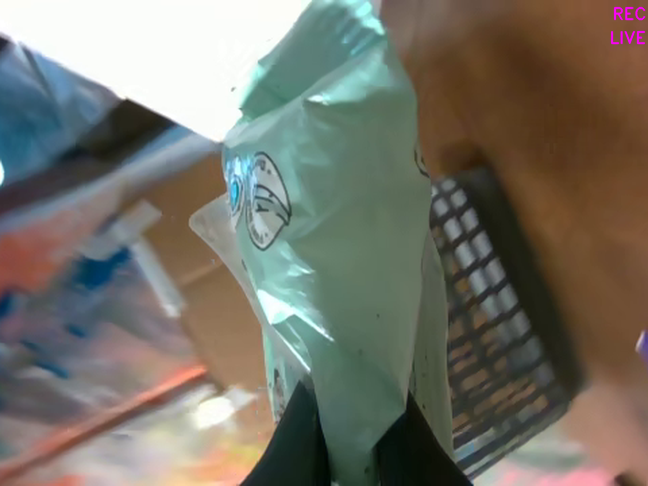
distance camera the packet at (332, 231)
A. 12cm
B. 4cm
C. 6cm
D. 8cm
D
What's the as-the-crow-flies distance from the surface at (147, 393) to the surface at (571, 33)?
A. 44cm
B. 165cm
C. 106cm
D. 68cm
C
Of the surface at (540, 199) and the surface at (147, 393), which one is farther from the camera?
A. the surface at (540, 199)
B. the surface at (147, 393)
B
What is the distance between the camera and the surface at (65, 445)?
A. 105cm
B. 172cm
A
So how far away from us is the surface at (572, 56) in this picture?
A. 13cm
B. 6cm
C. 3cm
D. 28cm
D
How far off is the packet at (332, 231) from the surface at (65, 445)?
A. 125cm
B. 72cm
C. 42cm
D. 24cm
A
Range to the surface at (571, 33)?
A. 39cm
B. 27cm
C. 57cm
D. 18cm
B
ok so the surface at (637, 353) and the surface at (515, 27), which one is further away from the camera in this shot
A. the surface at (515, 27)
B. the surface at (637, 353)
B
